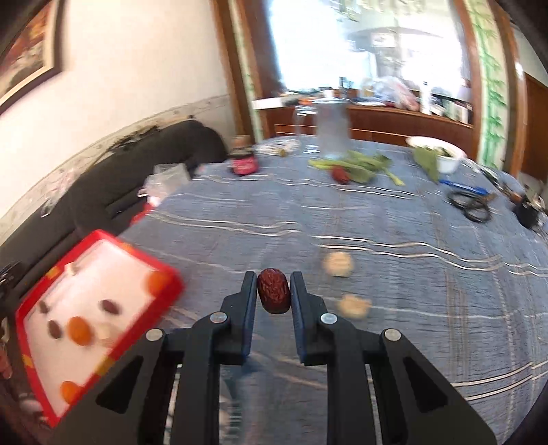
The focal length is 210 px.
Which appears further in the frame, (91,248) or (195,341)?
(91,248)

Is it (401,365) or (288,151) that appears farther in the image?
(288,151)

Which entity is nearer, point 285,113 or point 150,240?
point 150,240

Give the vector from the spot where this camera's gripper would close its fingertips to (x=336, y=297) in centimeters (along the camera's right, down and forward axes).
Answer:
(6.0, 3.1, 5.6)

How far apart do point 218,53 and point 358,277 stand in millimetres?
1880

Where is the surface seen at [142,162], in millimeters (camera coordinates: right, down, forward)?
(-706, -352, 965)

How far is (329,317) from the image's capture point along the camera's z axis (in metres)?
0.078

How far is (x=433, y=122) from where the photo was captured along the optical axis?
59.3 cm

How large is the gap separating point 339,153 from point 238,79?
1.254 m

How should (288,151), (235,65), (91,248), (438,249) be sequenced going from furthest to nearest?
(235,65)
(288,151)
(91,248)
(438,249)

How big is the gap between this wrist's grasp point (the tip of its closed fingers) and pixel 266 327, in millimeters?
66

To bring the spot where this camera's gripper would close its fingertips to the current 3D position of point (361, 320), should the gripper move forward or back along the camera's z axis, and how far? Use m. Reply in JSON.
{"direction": "forward", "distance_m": 0.031}

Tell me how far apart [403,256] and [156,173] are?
875 mm

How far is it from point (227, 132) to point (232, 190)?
4.553ft

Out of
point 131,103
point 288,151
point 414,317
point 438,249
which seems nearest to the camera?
point 414,317

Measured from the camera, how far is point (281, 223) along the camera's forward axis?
0.290m

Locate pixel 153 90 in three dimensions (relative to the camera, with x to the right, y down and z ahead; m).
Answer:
(-0.791, -0.909, 1.026)

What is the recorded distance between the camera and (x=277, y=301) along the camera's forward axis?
0.112m

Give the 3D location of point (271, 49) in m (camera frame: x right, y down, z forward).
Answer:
(0.001, -1.183, 1.040)

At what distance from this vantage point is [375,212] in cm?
26.9

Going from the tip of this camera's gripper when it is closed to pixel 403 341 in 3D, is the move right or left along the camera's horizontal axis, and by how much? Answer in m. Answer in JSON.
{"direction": "right", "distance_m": 0.049}

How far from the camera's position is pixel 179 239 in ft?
0.999

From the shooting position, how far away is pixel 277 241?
0.263m

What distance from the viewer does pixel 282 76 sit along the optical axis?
116.8 centimetres

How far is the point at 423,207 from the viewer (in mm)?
254

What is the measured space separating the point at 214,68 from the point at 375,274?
1.796 metres

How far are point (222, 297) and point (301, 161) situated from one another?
1.220ft
